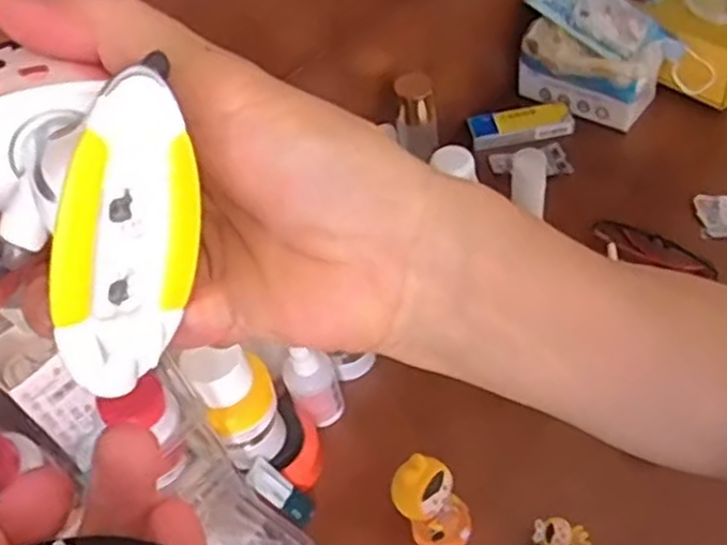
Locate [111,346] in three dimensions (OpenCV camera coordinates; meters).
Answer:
(-0.052, 0.016, 0.172)

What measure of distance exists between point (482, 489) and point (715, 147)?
0.535 meters

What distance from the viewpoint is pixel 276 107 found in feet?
0.628

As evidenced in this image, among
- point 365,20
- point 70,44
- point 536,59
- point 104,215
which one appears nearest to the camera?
point 104,215

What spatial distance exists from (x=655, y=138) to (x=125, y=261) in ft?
2.888

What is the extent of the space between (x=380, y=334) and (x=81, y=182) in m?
0.087

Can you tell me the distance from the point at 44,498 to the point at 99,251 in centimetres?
6.3

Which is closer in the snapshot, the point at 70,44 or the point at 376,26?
the point at 70,44

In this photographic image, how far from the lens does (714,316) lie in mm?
278

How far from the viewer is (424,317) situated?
21.2cm

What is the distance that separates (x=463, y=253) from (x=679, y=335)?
0.104 metres

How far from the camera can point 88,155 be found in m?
0.150

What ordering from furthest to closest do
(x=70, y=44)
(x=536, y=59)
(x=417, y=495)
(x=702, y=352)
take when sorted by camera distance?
(x=536, y=59), (x=417, y=495), (x=702, y=352), (x=70, y=44)

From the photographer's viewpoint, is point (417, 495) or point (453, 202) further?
point (417, 495)

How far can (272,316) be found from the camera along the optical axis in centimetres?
20.7

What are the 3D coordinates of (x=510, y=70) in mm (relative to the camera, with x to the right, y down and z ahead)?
(187, -256, 977)

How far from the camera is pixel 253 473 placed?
65.8 centimetres

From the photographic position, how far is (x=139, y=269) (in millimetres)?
167

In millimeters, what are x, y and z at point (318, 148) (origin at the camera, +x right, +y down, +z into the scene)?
(-10, -30, 191)

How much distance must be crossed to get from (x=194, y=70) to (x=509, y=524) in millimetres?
568

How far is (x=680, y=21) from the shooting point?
3.041 ft

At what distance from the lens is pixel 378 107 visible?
85.4cm
